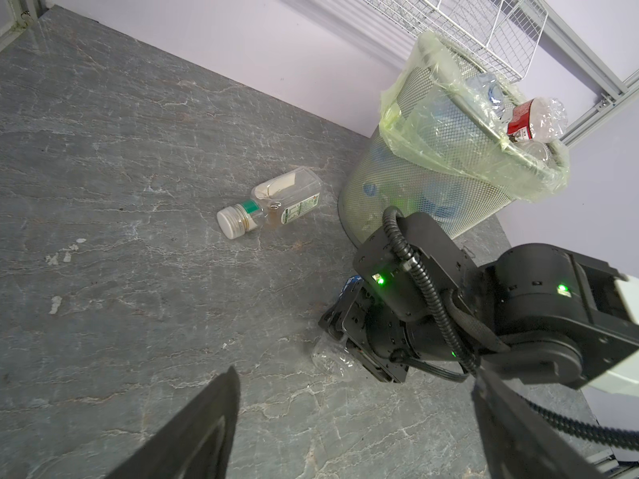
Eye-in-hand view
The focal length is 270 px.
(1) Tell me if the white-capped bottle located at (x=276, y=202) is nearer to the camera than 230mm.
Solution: no
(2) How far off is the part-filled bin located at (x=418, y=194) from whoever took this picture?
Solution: about 361mm
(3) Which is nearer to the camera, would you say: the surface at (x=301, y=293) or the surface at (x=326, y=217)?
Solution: the surface at (x=301, y=293)
